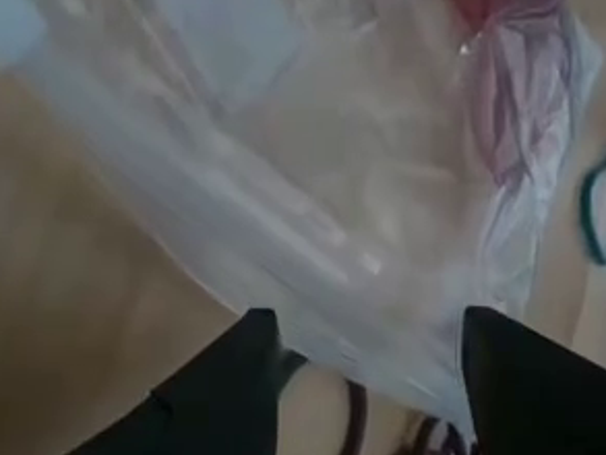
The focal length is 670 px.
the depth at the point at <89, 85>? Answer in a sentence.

Measured from the camera, the point at <89, 85> is 4.1 in away.

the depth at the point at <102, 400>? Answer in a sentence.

Measured from the camera, the point at <102, 400> is 4.2 in away.

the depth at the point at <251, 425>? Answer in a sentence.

Measured from the camera, the point at <251, 425> is 3.3 in away.

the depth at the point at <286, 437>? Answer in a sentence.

Measured from the camera, the point at <286, 437> is 5.3 in away.

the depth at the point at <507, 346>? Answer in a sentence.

Measured from the camera, the point at <507, 346> is 3.4 in away.

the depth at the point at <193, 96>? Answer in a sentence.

Measured from the camera, the point at <193, 96> is 4.6 in away.

